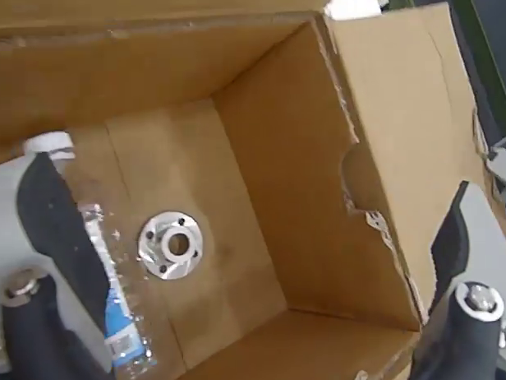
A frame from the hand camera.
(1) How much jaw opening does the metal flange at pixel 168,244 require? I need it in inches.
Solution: 2.1 in
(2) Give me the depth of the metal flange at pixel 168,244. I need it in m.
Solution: 0.328 m
